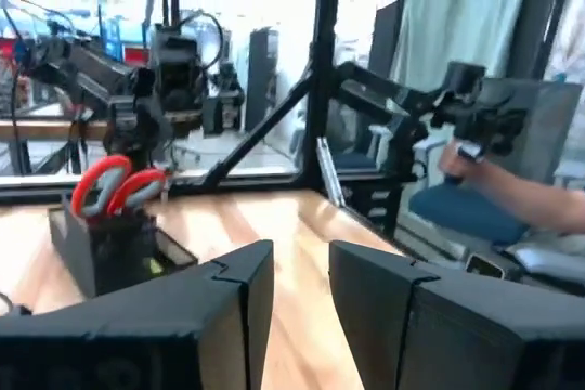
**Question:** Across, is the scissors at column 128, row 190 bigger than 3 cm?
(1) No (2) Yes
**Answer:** (2) Yes

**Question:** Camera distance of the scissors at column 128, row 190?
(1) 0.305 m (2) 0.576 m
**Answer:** (1) 0.305 m

